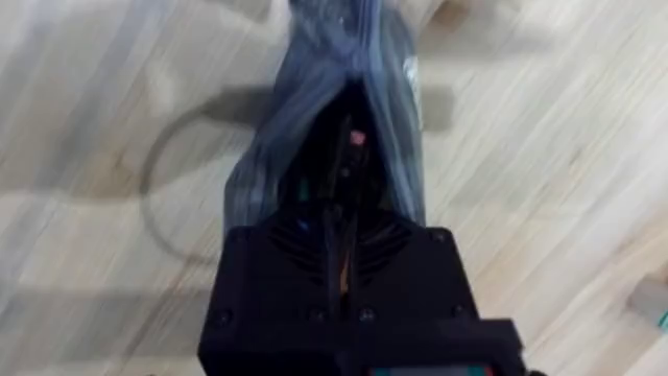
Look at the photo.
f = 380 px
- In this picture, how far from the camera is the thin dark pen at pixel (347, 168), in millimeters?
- 180 mm
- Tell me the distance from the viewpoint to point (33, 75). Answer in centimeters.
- 25.1 cm
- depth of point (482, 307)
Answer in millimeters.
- 308 mm
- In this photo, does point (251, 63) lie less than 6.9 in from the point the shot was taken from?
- no
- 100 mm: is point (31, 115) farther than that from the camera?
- yes
